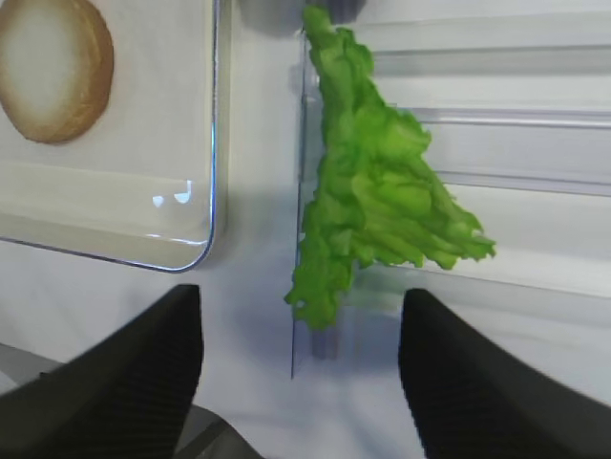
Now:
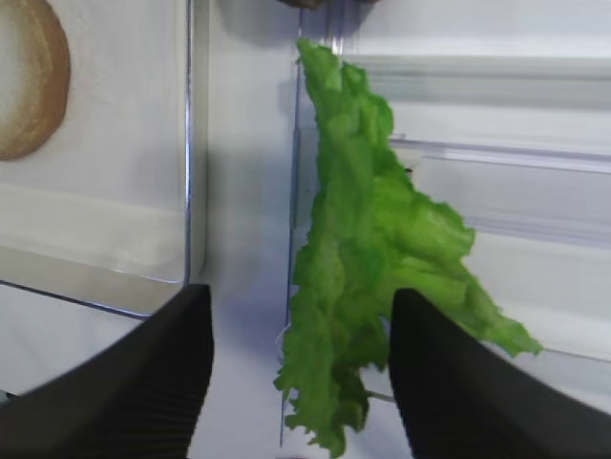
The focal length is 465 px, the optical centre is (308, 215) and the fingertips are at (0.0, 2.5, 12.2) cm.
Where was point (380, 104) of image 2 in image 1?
[363, 51]
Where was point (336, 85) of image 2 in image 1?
[329, 34]
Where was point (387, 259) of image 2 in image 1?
[371, 177]
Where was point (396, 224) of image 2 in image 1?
[376, 143]
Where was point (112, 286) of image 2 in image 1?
[145, 248]
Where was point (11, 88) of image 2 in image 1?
[65, 78]
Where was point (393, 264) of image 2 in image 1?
[376, 182]
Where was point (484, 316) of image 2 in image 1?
[446, 210]
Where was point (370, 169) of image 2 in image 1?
[356, 100]
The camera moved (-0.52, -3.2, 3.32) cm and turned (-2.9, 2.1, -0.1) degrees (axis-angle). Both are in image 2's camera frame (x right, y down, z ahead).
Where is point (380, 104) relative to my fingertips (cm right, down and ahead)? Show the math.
Match in image 1: (363, 51)
Lens distortion: small
Corrected for the turn = (363, 51) rotated by (2.9, -2.1, 0.1) degrees = (347, 25)
Shift in y = 25 - 104 = -79 px
Pixels from centre = 25 - 215 = -190 px
Depth = (focal length * move down - pixels from centre * move ahead) / shift = (465 * (-3.2) - (-190) * 3.32) / (-79) = (-1488 - (-630.8)) / (-79) = -857.2 / (-79) = 10.9 cm
Right of the camera = (x - centre x) * depth / focal length = (380 - 308) * 10.9 / 465 = 1.7 cm
Down from the camera = (y - centre y) * depth / focal length = (104 - 215) * 10.9 / 465 = -2.6 cm
From the fingertips = (right, down, depth) - fingertips = (1.7, -2.6, 10.9) - (0.0, 2.5, 12.2) = (1.7, -5.1, -1.3) cm
Between the fingers? no
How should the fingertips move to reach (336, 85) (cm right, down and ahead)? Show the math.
Match in image 1: (329, 34)
Lens distortion: small
Corrected for the turn = (329, 34) rotated by (2.9, -2.1, 0.1) degrees = (313, 7)
Shift in y = 7 - 85 = -78 px
Pixels from centre = 7 - 215 = -208 px
Depth = (focal length * move down - pixels from centre * move ahead) / shift = (465 * (-3.2) - (-208) * 3.32) / (-78) = (-1488 - (-690.56)) / (-78) = -797.44 / (-78) = 10.2 cm
Right of the camera = (x - centre x) * depth / focal length = (336 - 308) * 10.2 / 465 = 0.6 cm
Down from the camera = (y - centre y) * depth / focal length = (85 - 215) * 10.2 / 465 = -2.9 cm
From the fingertips = (right, down, depth) - fingertips = (0.6, -2.9, 10.2) - (0.0, 2.5, 12.2) = (0.6, -5.4, -2.0) cm
Between the fingers? no
